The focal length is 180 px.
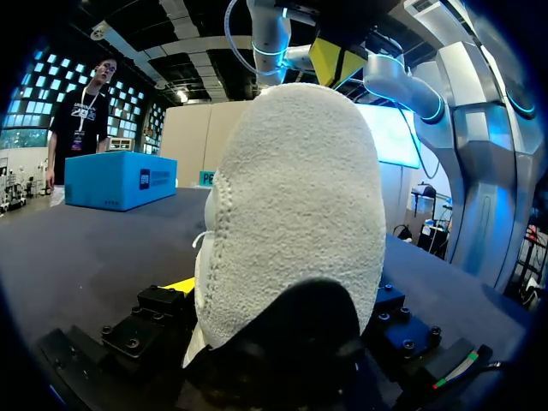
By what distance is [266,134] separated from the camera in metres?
0.061

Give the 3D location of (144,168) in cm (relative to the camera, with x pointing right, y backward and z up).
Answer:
(-35.0, -39.5, 11.3)

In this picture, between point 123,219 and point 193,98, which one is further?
point 193,98

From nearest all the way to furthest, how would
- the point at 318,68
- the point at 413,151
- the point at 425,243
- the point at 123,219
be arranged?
the point at 318,68, the point at 123,219, the point at 413,151, the point at 425,243

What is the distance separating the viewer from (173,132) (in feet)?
7.269

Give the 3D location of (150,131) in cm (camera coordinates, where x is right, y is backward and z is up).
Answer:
(-427.1, -482.8, 273.2)

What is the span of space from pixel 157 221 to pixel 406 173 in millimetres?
3091

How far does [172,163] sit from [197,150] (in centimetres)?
191.7

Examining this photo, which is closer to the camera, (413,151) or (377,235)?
(377,235)

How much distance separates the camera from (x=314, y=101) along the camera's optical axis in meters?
0.061

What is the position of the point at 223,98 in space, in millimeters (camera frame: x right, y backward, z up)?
(-1699, -5293, 3896)

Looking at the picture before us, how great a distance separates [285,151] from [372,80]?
467mm

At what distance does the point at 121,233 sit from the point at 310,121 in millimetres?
299

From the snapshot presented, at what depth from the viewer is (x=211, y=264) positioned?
0.062 m

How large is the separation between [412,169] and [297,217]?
3274 millimetres

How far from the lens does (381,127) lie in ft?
4.937

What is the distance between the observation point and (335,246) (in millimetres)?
59

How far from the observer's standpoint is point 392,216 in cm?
228.9

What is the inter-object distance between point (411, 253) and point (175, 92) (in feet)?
23.730

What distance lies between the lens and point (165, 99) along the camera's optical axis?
4.820 m

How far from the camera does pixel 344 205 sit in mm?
60

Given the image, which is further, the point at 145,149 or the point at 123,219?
the point at 145,149

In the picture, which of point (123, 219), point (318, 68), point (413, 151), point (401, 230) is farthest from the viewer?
point (401, 230)
